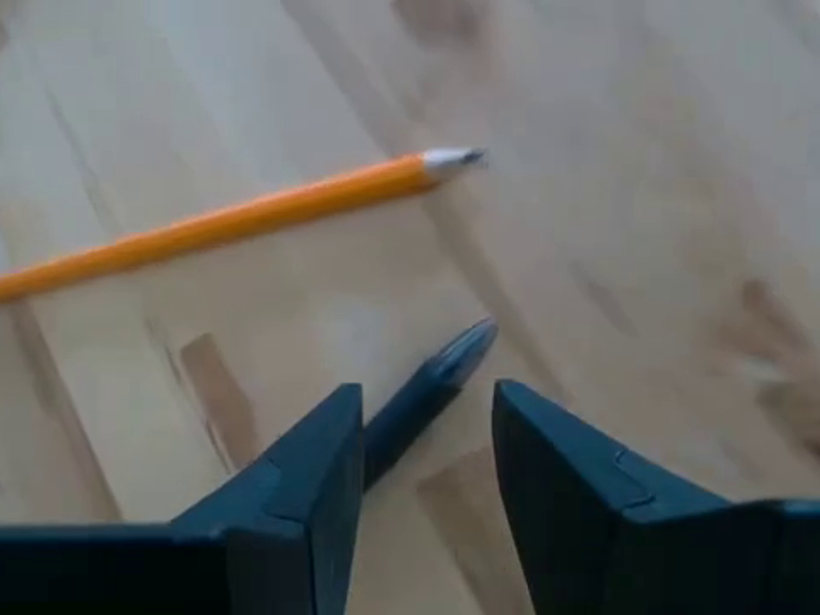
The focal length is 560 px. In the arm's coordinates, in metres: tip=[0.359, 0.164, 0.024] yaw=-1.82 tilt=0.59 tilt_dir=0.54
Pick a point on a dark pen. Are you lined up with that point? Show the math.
Dark pen: at (434, 383)
Going straight down, the gripper lands at: (450, 395)
Gap right in the image ≈ -0.004 m
Gap up in the image ≈ 0.003 m
Image right, in the arm's axes = (cos(yaw), sin(yaw)) = (cos(-1.82), sin(-1.82)) = (-0.247, -0.969)
Image up, in the arm's axes = (-sin(yaw), cos(yaw)) = (0.969, -0.247)
Move = gap right · image right + gap up · image up = -0.004 · (-0.247, -0.969) + 0.003 · (0.969, -0.247) = (0.004, 0.003) m
New position = tip + move = (0.359, 0.164) + (0.004, 0.003) = (0.363, 0.167) m
Length of the move = √(0.004² + 0.003²) = 0.005 m
Lined up (within 0.02 m)? 0.005 < 0.02, so yes
